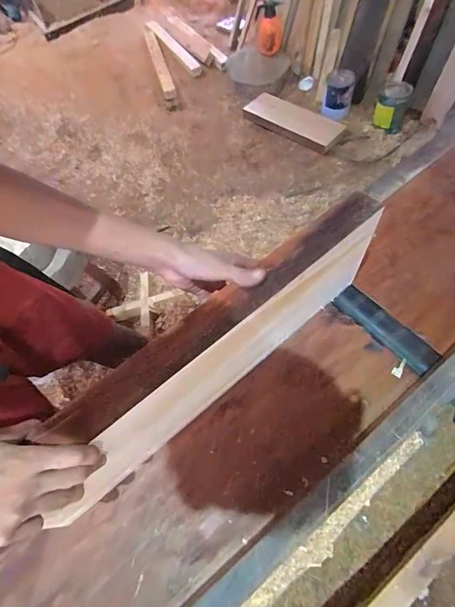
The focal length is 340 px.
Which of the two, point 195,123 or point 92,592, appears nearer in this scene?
point 92,592

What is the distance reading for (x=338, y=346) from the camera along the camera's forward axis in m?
0.594

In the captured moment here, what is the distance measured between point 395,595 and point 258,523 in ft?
1.452

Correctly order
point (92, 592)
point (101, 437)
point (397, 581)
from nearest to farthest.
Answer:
point (101, 437) → point (92, 592) → point (397, 581)

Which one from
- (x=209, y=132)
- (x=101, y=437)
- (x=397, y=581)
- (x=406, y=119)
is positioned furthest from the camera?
(x=209, y=132)

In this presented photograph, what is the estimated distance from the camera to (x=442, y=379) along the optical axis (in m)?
0.452

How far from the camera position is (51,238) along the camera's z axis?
0.385 m

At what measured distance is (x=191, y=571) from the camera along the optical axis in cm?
46.0

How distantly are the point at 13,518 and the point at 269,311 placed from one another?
0.344 m

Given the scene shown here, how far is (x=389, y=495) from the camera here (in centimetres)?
96.2

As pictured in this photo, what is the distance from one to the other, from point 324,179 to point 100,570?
1862mm

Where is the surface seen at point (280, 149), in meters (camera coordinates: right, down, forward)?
(0.304, -0.885, 1.970)

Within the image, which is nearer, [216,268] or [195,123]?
[216,268]

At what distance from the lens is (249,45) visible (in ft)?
7.422

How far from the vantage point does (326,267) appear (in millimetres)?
494

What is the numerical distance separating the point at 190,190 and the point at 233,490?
5.324 feet

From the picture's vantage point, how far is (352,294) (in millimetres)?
658

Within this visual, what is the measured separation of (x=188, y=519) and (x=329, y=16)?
2831 mm

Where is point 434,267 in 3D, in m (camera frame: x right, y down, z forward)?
(0.400, -0.069, 0.664)

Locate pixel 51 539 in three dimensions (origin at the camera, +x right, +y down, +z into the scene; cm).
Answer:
(-25.3, 34.0, 49.4)

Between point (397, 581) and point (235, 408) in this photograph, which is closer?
point (235, 408)

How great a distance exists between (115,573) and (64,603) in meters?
0.071

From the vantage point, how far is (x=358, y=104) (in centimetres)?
195.0
